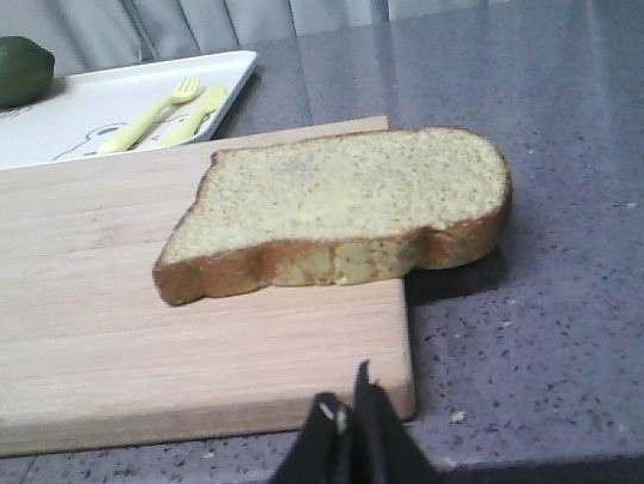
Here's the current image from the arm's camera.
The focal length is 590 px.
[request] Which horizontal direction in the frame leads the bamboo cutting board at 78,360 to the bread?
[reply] right
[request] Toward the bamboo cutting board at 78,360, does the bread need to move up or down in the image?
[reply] down
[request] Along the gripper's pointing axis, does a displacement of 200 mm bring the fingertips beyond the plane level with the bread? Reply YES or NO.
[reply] YES
